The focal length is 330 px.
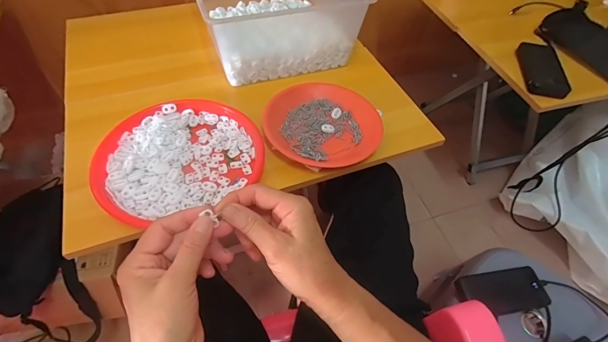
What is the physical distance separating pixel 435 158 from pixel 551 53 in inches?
22.10

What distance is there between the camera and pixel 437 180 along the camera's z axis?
1.12 m

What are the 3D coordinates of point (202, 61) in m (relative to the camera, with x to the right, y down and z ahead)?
(-0.209, -0.224, 0.677)

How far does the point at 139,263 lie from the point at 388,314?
227 mm

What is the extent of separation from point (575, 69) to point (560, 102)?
0.360ft

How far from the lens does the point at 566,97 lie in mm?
633

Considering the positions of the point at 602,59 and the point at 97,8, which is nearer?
the point at 602,59

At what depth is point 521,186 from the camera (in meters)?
0.99

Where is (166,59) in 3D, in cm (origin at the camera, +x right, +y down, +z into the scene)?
(-28.2, -22.8, 67.7)

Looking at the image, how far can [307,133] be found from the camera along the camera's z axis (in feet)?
1.80

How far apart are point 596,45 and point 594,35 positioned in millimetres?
30

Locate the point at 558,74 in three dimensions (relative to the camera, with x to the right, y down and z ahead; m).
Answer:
(0.493, -0.186, 0.633)

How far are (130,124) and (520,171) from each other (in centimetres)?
112.3

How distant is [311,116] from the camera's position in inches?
22.60

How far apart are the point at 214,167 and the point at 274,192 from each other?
0.23 metres

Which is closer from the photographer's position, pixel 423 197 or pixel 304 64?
pixel 304 64

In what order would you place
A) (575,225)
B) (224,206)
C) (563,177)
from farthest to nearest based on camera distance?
1. (563,177)
2. (575,225)
3. (224,206)

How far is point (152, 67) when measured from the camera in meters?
0.66

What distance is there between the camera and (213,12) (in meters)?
0.70

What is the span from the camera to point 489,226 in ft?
3.34

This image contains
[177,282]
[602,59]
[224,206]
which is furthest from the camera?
[602,59]

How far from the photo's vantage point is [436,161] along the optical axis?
117.2 cm

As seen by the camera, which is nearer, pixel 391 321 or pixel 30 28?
pixel 391 321
